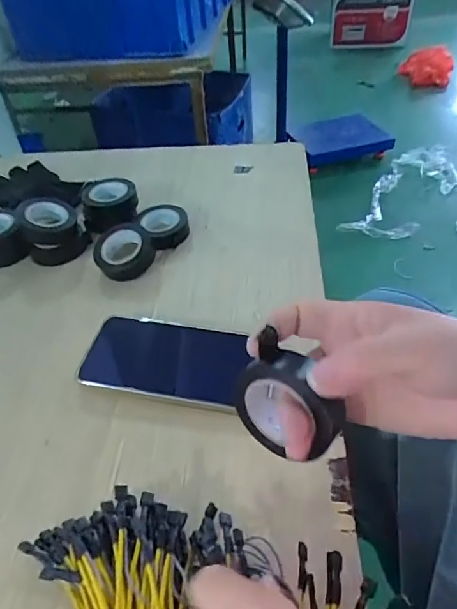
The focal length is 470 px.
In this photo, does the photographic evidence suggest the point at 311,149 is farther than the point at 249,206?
Yes

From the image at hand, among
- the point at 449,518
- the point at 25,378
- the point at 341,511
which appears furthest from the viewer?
the point at 25,378

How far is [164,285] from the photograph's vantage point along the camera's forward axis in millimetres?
478

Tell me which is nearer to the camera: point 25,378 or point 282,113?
point 25,378

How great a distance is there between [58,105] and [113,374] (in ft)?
7.432

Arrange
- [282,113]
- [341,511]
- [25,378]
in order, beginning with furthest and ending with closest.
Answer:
[282,113], [25,378], [341,511]

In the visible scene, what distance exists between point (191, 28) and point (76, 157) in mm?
462

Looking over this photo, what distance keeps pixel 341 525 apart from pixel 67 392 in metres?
0.231

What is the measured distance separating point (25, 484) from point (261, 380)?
0.675 ft

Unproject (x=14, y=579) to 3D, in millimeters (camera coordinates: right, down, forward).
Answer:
(-135, 173, 294)

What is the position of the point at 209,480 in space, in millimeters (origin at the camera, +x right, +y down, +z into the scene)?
(-13, 123, 328)

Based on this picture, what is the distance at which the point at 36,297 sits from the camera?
1.516 ft

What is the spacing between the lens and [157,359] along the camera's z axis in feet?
1.276

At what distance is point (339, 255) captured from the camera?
5.331 feet

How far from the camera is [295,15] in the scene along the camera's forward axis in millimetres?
1704

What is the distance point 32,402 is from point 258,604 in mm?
265

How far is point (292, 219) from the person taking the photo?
53.9 cm

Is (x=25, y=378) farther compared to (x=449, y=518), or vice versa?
(x=25, y=378)

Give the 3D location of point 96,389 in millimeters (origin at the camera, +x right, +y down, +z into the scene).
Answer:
(-108, 69, 381)

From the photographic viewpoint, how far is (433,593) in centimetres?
32.4

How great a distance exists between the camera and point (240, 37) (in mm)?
2209

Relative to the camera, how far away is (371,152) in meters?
2.163

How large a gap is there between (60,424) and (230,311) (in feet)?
0.582
